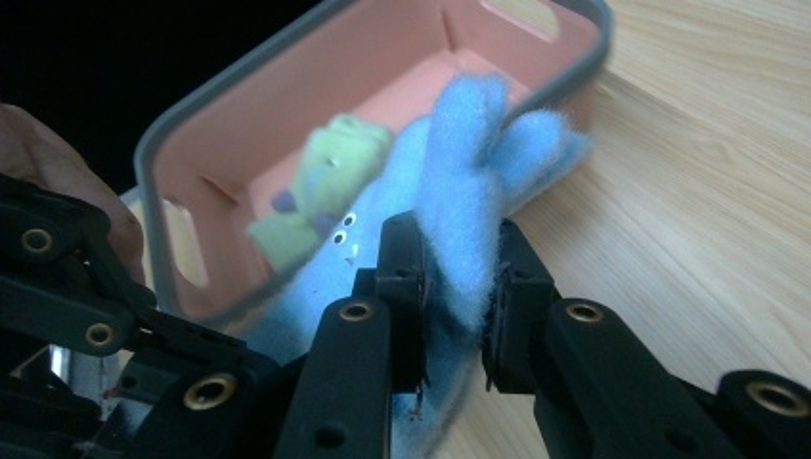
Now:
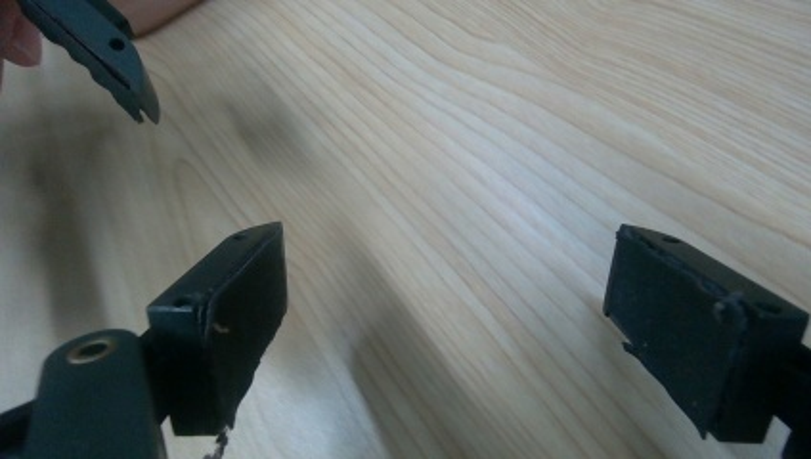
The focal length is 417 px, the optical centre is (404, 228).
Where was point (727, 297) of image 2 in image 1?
on the gripper
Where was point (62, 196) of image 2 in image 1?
out of view
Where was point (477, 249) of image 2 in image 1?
out of view
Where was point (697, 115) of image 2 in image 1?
out of view
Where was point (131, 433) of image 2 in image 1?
on the gripper
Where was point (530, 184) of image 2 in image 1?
out of view
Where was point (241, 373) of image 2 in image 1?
on the gripper
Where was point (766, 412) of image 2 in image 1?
on the gripper
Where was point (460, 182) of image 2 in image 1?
out of view
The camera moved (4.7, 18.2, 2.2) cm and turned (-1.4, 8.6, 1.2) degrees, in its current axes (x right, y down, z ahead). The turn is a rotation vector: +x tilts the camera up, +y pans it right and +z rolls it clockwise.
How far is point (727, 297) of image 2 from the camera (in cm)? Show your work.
In image 1: it moves with the camera, so can't triangulate
Depth ≈ 6.2 cm
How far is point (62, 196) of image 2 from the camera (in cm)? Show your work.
In image 1: out of view, so can't triangulate
Depth ≈ 17.9 cm
